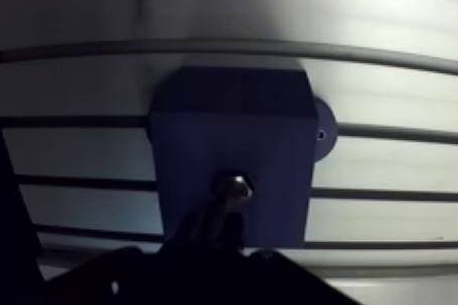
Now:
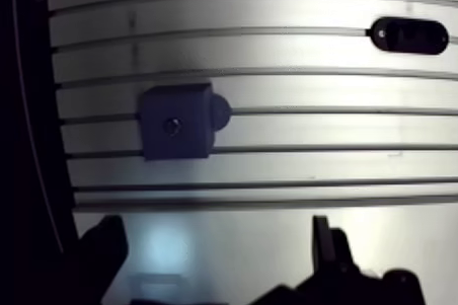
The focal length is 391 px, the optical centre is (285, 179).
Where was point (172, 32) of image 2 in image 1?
out of view
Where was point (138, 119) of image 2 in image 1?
[146, 126]
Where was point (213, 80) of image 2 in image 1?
[307, 67]
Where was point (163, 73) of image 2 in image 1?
[200, 41]
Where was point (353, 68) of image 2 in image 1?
out of view
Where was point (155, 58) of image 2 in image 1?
[185, 9]
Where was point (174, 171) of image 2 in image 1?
hidden
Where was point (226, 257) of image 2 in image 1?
out of view
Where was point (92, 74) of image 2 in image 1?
[55, 37]
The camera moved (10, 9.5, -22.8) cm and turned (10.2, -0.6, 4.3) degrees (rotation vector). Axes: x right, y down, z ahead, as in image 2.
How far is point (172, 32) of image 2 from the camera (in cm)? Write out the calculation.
In image 1: out of view, so can't triangulate
Depth ≈ 44.0 cm
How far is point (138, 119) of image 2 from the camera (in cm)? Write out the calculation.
In image 1: (146, 126)
Lens distortion: too large to triangulate
Depth ≈ 47.7 cm
